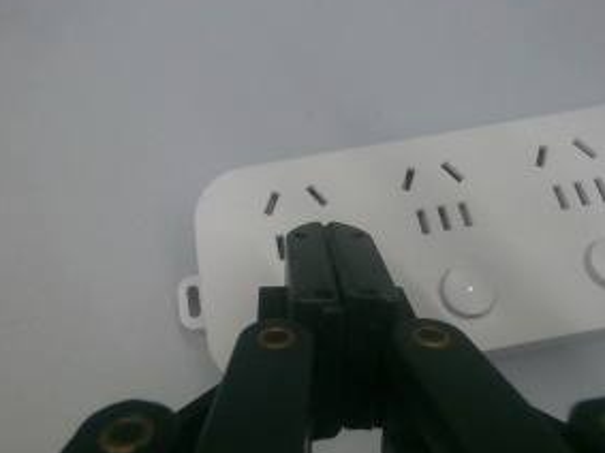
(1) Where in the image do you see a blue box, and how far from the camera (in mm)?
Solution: not found
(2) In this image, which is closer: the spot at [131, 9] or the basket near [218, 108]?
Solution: basket not visible
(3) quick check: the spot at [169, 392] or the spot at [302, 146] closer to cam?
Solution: the spot at [169, 392]
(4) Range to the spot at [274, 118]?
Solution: 185 mm
